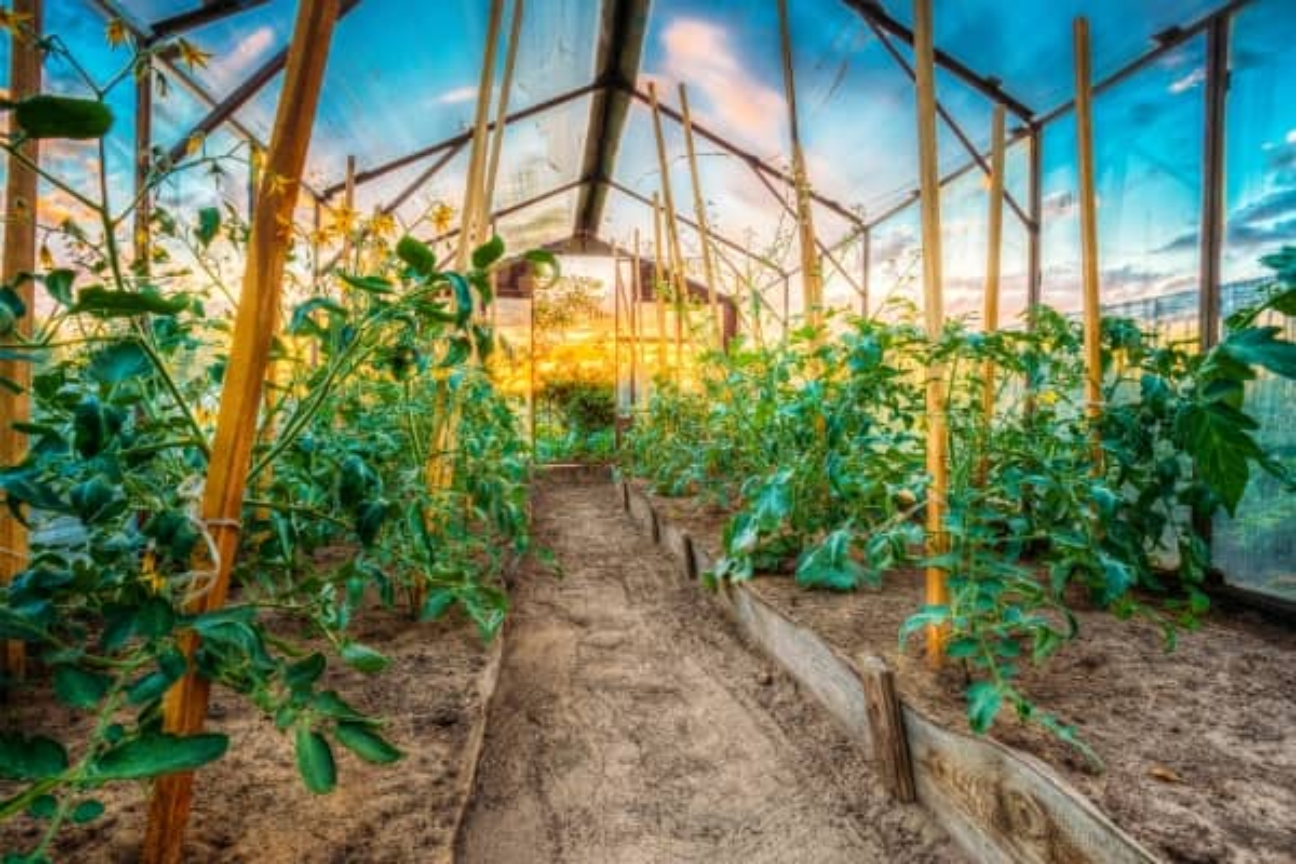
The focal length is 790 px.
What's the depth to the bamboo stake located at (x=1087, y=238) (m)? 2.37 metres.
